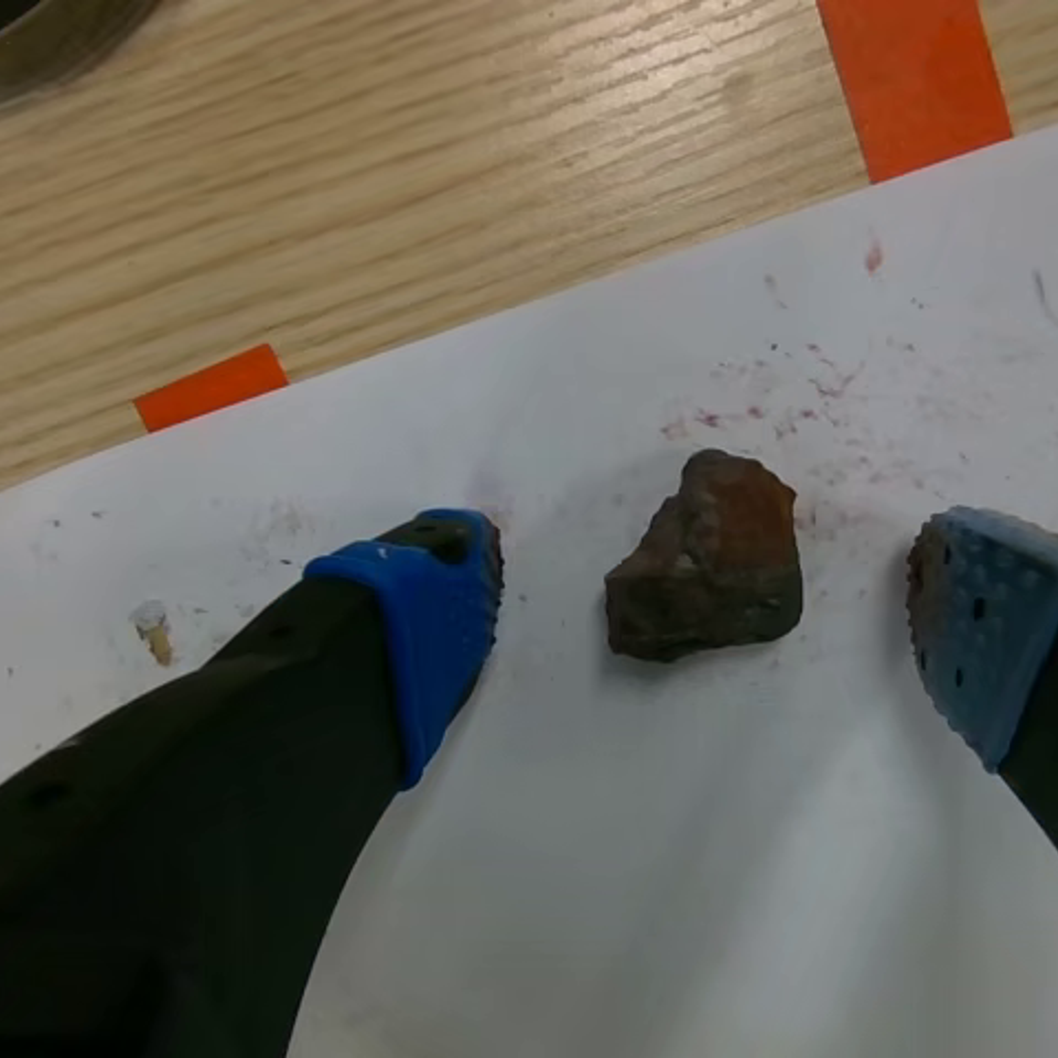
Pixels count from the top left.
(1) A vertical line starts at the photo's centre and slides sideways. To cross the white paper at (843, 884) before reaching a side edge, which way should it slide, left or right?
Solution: right
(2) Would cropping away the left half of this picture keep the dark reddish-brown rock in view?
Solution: yes
